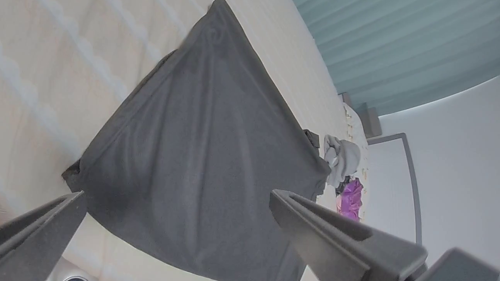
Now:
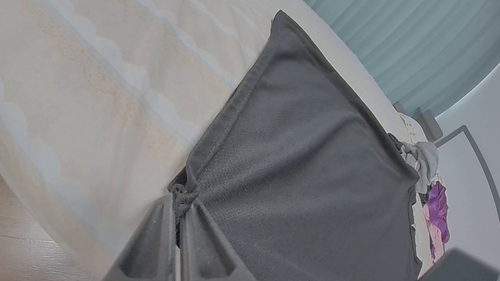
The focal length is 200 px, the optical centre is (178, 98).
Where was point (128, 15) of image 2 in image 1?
[33, 27]
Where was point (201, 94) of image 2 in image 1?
[82, 103]
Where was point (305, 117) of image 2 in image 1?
[185, 121]
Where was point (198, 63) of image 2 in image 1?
[88, 72]
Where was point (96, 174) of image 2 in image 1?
[1, 163]
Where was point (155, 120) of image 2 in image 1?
[40, 127]
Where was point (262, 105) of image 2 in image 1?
[138, 112]
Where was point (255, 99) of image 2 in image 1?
[134, 105]
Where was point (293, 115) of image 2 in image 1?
[171, 120]
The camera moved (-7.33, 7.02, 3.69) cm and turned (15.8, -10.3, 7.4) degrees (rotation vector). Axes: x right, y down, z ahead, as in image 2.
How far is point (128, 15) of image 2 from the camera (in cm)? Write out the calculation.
In image 1: (33, 27)
Lens distortion: too large to triangulate
Depth: about 16.6 cm
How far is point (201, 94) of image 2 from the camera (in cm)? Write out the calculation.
In image 1: (82, 103)
Lens distortion: too large to triangulate
Depth: about 15.4 cm
